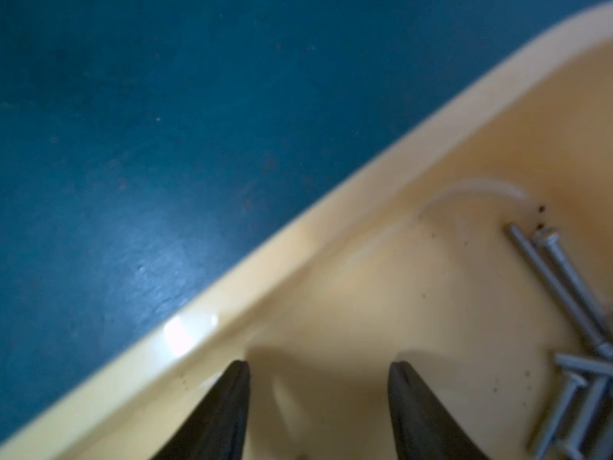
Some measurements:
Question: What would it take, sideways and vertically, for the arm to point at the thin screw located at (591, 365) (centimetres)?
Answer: To center the thin screw located at (591, 365) on the tool axis, the gripper moves 10.5 centimetres to the right and 0.1 centimetres up.

